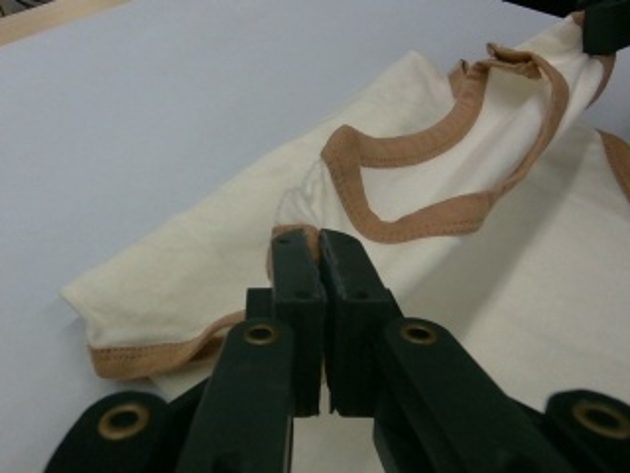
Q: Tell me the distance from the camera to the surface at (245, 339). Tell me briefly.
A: Maybe 6.8 cm.
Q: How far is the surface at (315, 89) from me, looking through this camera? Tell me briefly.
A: About 30.3 cm.
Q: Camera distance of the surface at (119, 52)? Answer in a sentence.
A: It's about 31.6 cm away.
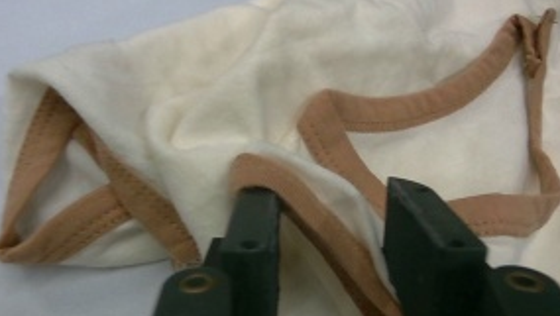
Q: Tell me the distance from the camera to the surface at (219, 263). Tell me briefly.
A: Maybe 7.5 cm.
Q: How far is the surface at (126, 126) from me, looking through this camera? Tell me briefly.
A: About 10.7 cm.
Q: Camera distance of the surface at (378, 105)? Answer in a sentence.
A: It's about 14.1 cm away.
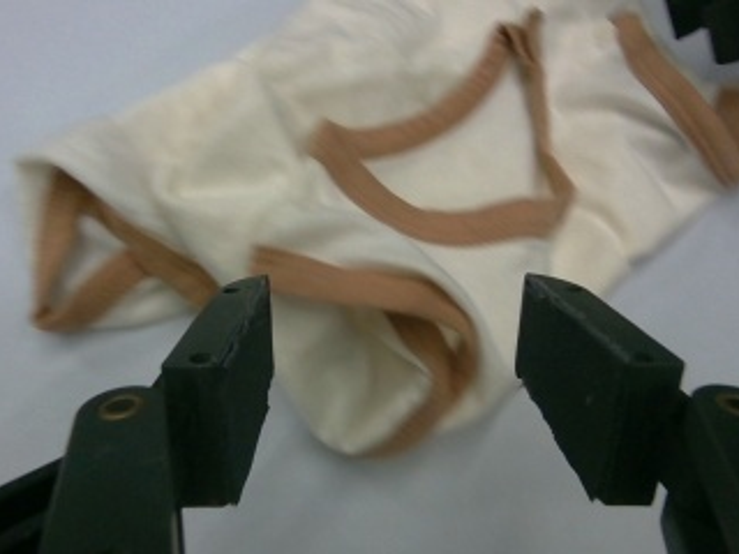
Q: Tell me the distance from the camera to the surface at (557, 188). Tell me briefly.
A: Maybe 20.0 cm.
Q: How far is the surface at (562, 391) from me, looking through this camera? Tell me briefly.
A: About 8.1 cm.
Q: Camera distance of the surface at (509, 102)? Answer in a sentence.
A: It's about 21.4 cm away.
